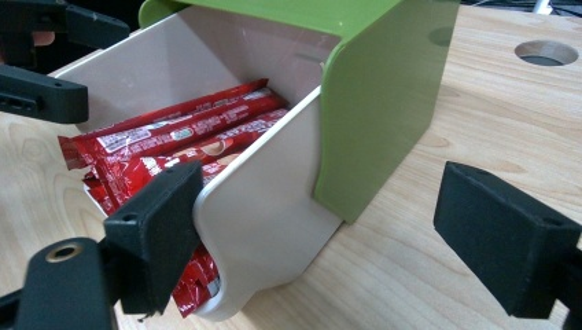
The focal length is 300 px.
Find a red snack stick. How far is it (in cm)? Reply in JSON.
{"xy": [150, 140], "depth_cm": 16.3}
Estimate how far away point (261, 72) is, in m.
0.217
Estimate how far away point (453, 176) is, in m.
0.087
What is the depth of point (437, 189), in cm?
20.8
